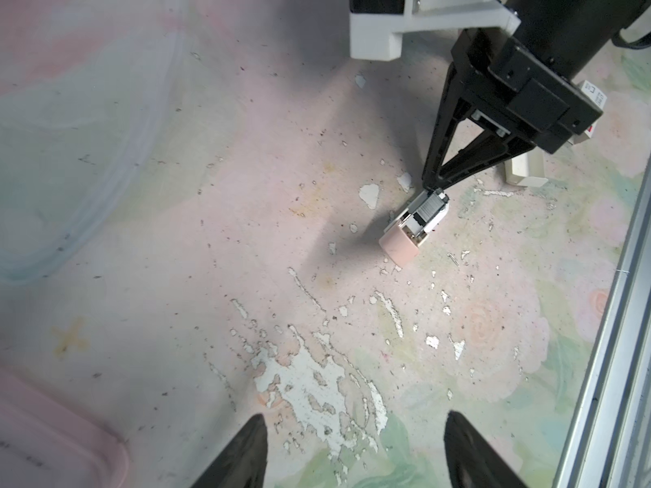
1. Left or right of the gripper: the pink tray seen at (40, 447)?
left
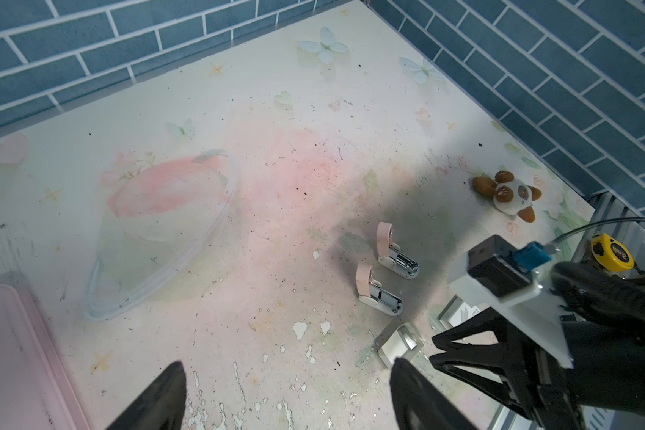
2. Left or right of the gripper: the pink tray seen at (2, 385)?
left
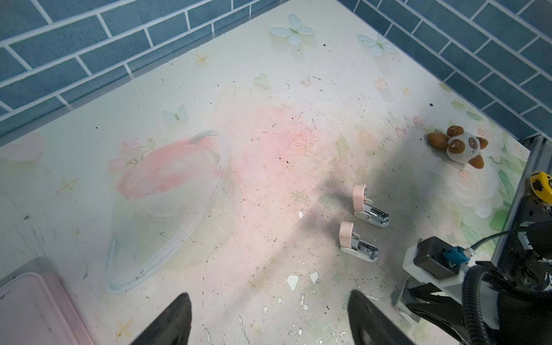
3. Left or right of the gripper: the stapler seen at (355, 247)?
right
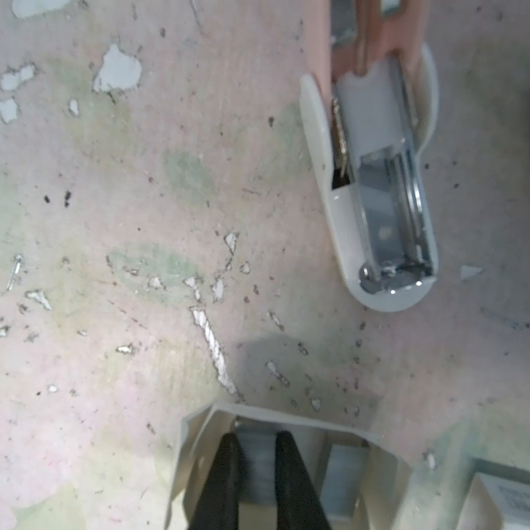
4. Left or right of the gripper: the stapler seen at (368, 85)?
right
